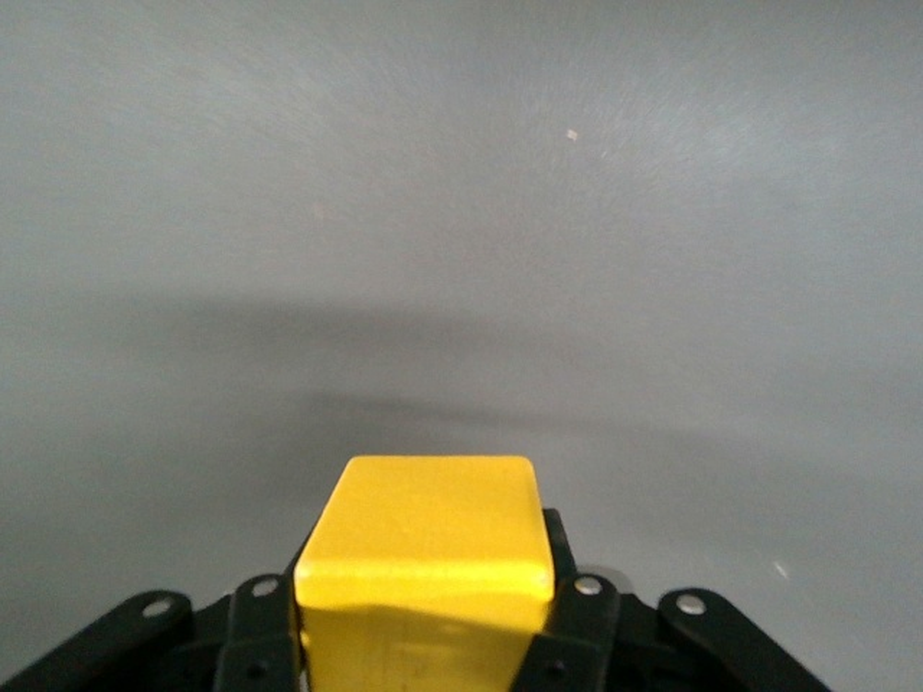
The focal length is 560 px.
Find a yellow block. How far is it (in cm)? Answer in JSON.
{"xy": [424, 573], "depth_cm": 10.4}
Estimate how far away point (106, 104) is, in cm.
27.2
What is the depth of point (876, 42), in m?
0.25
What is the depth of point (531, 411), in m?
0.30
